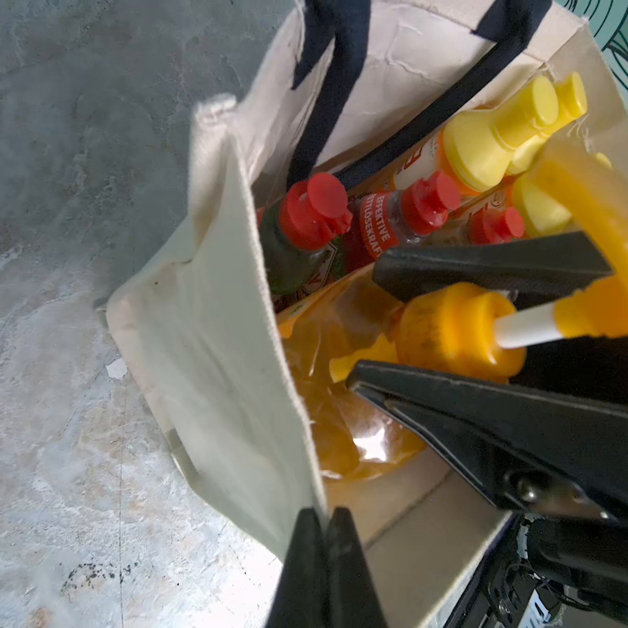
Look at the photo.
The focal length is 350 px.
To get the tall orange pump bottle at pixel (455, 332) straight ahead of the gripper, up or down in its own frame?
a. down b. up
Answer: b
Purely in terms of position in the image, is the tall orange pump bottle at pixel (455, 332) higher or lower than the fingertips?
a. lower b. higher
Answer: b
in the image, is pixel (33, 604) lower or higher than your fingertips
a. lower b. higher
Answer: a
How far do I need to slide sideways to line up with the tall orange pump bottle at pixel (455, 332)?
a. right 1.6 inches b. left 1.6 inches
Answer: a
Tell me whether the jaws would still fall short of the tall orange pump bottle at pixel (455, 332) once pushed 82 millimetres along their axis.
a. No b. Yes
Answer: a
